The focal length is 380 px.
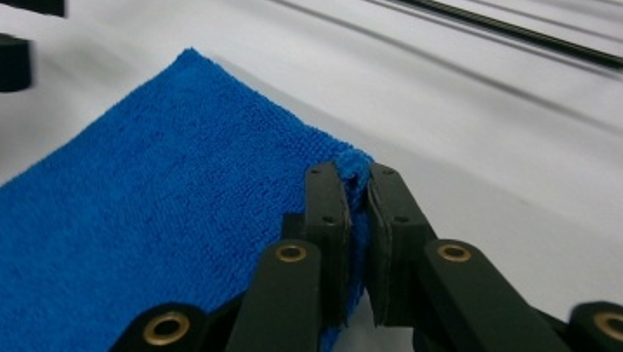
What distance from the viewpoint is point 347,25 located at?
185 millimetres

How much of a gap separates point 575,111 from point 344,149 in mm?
87

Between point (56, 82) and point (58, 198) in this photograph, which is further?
point (56, 82)

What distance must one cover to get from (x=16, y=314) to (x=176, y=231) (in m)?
0.056

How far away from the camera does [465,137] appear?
0.142m

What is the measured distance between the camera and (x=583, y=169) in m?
0.126

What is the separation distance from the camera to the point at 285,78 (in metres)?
0.179

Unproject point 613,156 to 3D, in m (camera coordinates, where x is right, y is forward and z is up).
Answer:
(0.102, 0.126, 0.007)

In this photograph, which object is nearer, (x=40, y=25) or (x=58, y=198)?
(x=58, y=198)

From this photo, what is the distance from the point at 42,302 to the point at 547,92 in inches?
7.62

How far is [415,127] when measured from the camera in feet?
0.491

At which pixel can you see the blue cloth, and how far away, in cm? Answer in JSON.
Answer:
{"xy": [157, 221], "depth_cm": 13.6}

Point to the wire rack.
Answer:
[505,13]

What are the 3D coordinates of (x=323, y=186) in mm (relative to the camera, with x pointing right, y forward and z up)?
(3, 92, -2)

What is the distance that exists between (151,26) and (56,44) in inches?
2.87

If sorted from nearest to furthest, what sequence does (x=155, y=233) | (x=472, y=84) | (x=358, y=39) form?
(x=155, y=233) < (x=472, y=84) < (x=358, y=39)

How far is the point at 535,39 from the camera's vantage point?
5.96 inches

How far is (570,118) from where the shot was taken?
0.135 metres

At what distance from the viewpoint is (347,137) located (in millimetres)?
155
